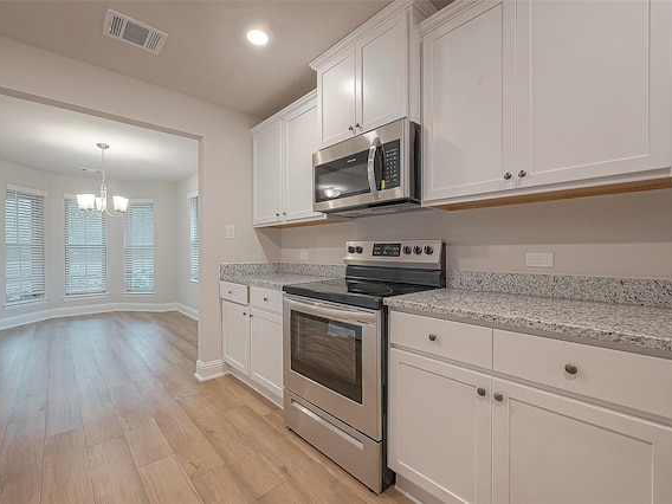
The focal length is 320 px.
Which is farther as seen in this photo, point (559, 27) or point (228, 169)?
point (228, 169)

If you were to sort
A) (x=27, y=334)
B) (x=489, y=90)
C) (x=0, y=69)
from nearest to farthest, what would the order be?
(x=489, y=90) → (x=0, y=69) → (x=27, y=334)

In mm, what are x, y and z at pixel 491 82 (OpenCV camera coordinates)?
(732, -803, 1525)

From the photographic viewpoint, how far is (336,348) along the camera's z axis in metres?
1.77

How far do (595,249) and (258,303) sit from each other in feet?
6.97

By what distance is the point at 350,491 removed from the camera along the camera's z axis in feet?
5.23

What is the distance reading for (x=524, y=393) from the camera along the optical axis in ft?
3.78

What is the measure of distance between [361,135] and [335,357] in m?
1.32

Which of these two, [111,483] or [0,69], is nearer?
[111,483]

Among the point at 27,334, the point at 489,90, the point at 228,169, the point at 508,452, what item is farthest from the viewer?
the point at 27,334

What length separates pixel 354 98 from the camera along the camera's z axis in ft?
6.56

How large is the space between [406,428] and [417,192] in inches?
47.3

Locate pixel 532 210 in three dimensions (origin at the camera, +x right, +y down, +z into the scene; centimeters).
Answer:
(102, -22, 168)

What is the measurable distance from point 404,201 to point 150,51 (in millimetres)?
2051

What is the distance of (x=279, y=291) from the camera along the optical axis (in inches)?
90.1

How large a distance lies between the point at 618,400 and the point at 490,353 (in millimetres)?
367

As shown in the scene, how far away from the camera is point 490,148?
5.06ft

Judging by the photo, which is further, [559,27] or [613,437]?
[559,27]

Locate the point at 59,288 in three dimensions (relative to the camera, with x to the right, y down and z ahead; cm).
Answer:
(-503, 66, 568)

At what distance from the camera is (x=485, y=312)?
124cm

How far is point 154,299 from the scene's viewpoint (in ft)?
20.5

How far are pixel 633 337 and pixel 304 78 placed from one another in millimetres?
2595

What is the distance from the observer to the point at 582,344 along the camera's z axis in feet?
3.39
